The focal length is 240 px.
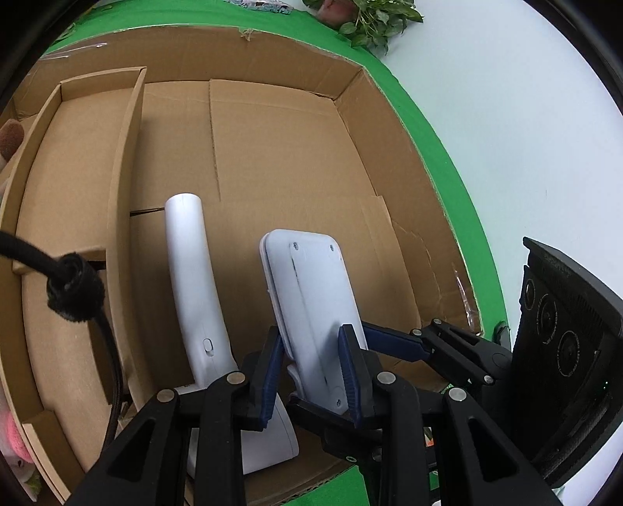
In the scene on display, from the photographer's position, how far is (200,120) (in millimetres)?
165

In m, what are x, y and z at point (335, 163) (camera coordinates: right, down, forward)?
(0.024, -0.110, 0.227)

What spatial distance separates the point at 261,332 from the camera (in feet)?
0.493

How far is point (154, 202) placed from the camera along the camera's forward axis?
134 millimetres

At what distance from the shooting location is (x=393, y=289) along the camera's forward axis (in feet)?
0.717

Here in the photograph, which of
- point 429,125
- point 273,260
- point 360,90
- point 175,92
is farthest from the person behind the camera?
point 429,125

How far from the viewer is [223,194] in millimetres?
161

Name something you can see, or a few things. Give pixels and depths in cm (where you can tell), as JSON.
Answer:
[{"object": "big cardboard box", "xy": [280, 156], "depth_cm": 19.5}, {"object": "cardboard divider tray", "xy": [77, 164]}]

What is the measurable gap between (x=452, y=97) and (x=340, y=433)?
72.5cm

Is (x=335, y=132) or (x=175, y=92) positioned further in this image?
(x=335, y=132)

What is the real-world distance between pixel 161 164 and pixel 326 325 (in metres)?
0.164

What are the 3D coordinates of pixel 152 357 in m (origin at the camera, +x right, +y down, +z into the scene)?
(-0.094, 0.052, 0.111)

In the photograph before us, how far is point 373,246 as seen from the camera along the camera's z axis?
219mm

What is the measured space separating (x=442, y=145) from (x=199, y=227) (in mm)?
624

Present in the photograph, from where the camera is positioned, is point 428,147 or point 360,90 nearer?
point 360,90

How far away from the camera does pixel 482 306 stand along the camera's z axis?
1.130ft

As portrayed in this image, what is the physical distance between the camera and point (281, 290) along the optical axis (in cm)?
10.8

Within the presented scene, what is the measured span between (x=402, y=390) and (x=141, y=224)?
170 mm
